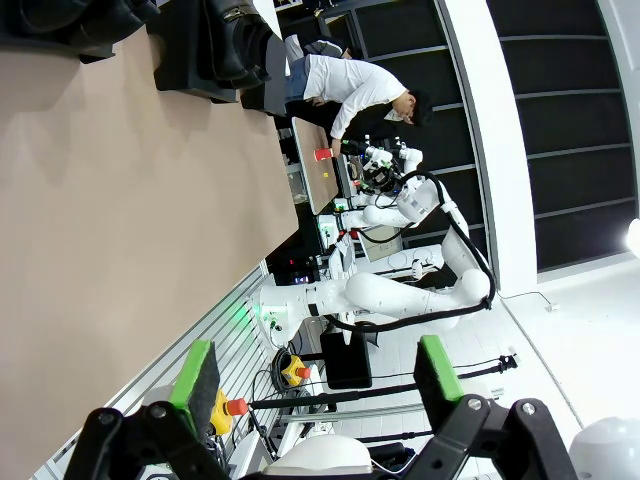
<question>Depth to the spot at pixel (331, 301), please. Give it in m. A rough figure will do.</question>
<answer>1.1</answer>
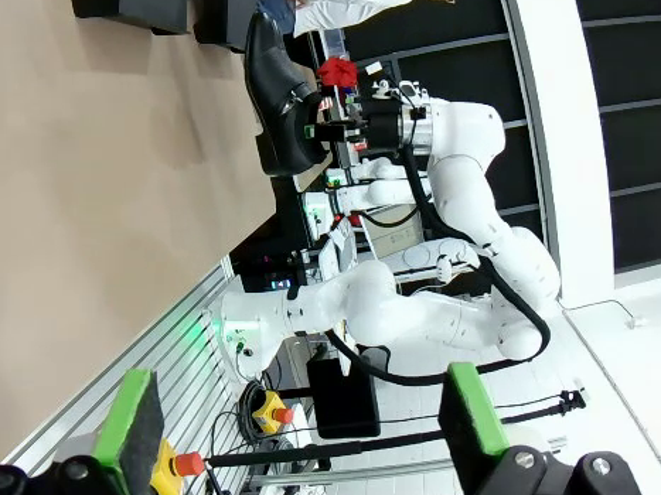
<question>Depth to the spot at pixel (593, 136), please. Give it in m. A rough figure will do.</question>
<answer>3.8</answer>
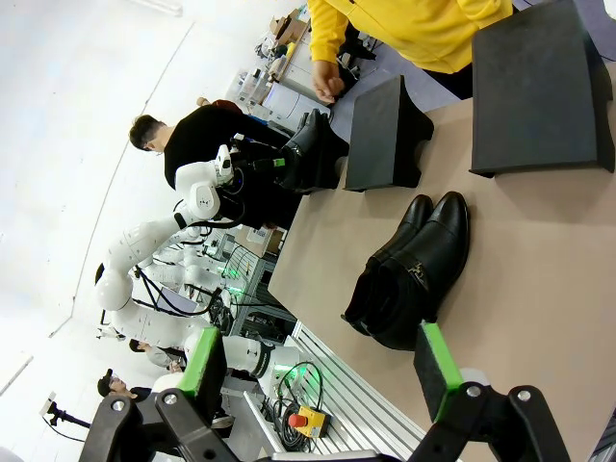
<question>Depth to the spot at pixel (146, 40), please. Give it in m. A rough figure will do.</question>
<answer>4.6</answer>
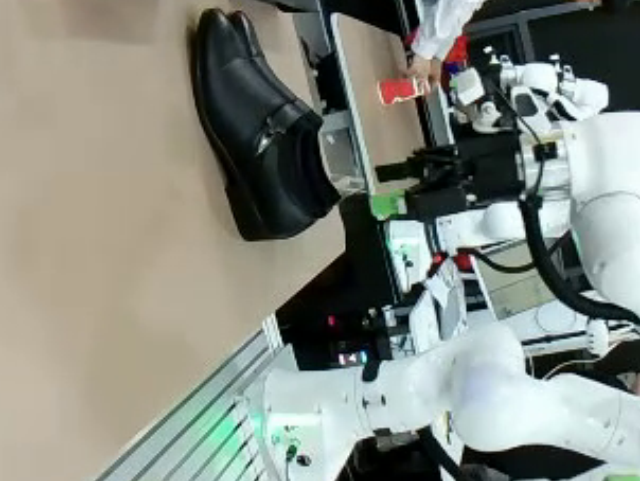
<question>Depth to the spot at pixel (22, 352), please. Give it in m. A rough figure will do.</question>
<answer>0.5</answer>
